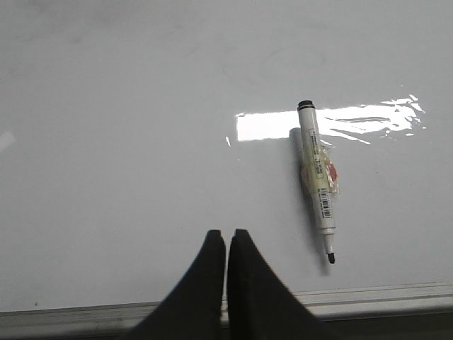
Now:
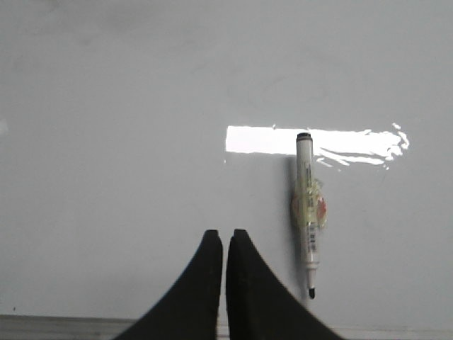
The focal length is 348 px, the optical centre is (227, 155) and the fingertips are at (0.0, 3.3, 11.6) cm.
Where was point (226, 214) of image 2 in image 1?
[236, 193]
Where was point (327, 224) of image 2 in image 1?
[339, 189]
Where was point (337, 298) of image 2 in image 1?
[359, 261]
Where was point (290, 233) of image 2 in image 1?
[303, 203]
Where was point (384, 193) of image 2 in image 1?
[397, 154]
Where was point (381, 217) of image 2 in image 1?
[396, 177]
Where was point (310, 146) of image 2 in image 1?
[312, 113]
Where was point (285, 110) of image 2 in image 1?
[285, 83]
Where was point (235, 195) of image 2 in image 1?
[243, 173]
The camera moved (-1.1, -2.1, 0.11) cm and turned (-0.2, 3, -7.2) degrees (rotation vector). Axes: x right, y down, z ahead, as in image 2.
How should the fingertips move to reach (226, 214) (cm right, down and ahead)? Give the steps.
Match in image 1: (236, 193)
Lens distortion: small
Without the rotation = (236, 193) rotated by (0.2, -3, 7.2) degrees = (213, 191)
Parallax in y = 191 - 214 = -23 px
Pixels from centre = 191 - 155 = 36 px
Depth = (focal length * move down - pixels from centre * move ahead) / parallax = (348 * (-2.1) - 36 * 0.11) / (-23) = (-730.8 - 3.96) / (-23) = -734.76 / (-23) = 31.9 cm
Right of the camera = (x - centre x) * depth / focal length = (226 - 227) * 31.9 / 348 = -0.1 cm
Down from the camera = (y - centre y) * depth / focal length = (214 - 155) * 31.9 / 348 = 5.4 cm
From the fingertips = (right, down, depth) - fingertips = (-0.1, 5.4, 31.9) - (0.0, 3.3, 11.6) = (-0.1, 2.1, 20.3) cm
Would closing now pinch that exact spot? no
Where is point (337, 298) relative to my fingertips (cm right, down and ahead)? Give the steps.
Match in image 1: (359, 261)
Lens distortion: small
Without the rotation = (359, 261) rotated by (0.2, -3, 7.2) degrees = (325, 272)
Parallax in y = 272 - 298 = -26 px
Pixels from centre = 272 - 155 = 117 px
Depth = (focal length * move down - pixels from centre * move ahead) / parallax = (348 * (-2.1) - 117 * 0.11) / (-26) = (-730.8 - 12.87) / (-26) = -743.67 / (-26) = 28.6 cm
Right of the camera ~ 9.0 cm
Down from the camera ~ 11.6 cm
From the fingertips = (right, down, depth) - fingertips = (9.0, 11.6, 28.6) - (0.0, 3.3, 11.6) = (9.0, 8.3, 17.0) cm
Would closing now pinch that exact spot? no
